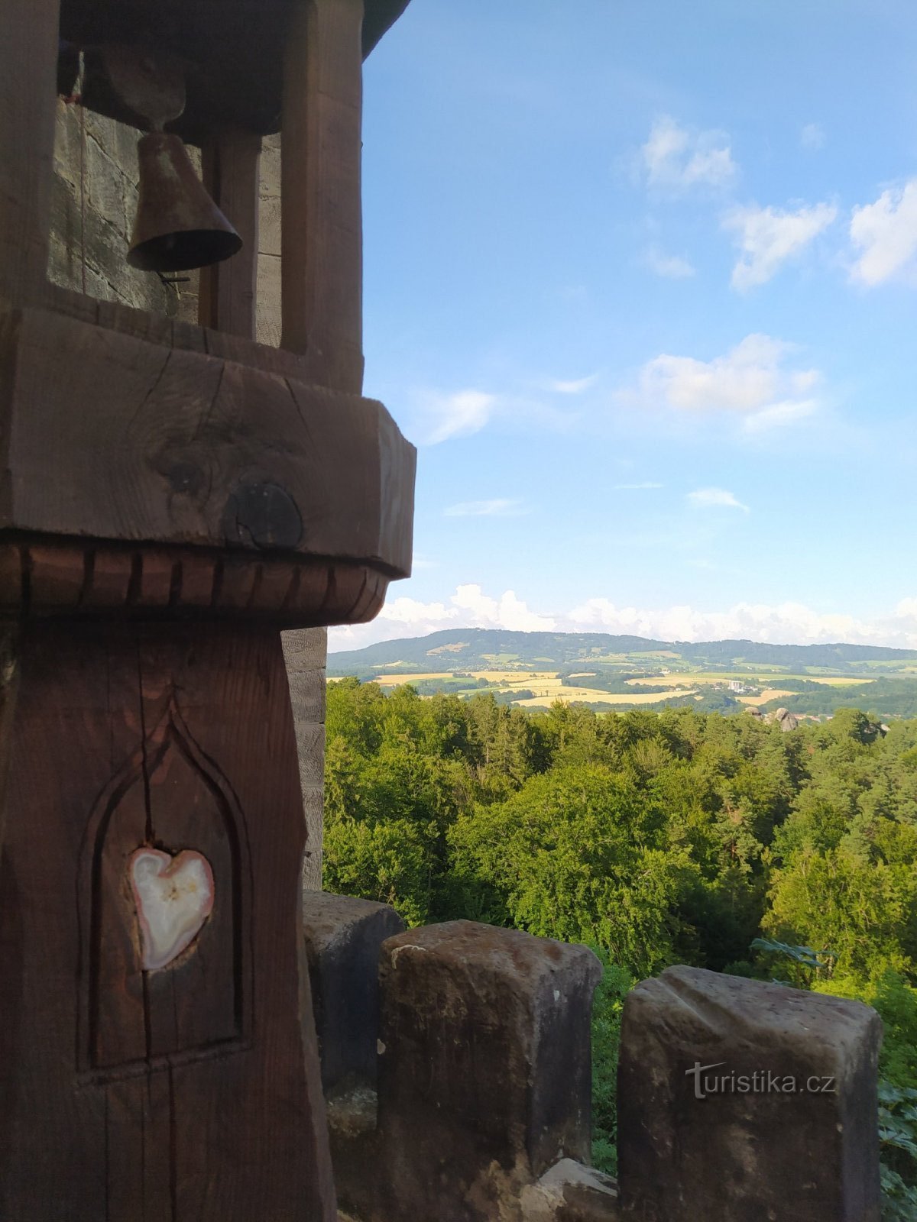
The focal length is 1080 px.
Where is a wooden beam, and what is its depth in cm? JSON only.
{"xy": [242, 215], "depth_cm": 119.2}
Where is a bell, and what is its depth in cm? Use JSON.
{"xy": [175, 213], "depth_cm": 103.2}
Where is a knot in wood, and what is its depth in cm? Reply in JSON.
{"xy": [262, 517], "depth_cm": 82.3}
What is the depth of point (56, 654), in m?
0.836
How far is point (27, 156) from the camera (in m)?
0.817
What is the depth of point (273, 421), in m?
0.838
